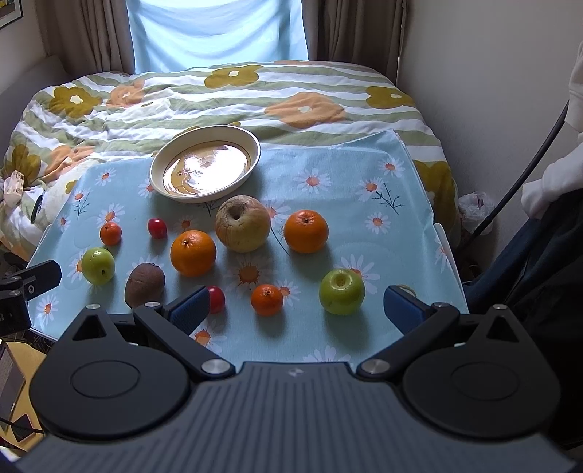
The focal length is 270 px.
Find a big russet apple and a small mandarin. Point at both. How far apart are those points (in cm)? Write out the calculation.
Big russet apple: at (242, 223), depth: about 32.0 cm
Small mandarin: at (267, 299), depth: about 29.2 cm
Offset in the image plane: about 9.0 cm
Depth offset = 32.0 - 29.2 = 2.8 cm
Total distance = sqrt(offset in the image plane^2 + depth offset^2) = sqrt(9.0^2 + 2.8^2) = 9.4 cm
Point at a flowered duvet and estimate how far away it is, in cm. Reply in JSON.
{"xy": [182, 98], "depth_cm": 100.6}
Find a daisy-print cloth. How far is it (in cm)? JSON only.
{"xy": [364, 171], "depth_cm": 46.2}
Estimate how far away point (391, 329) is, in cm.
29.2
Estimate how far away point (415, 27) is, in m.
0.997
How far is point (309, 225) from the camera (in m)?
0.337
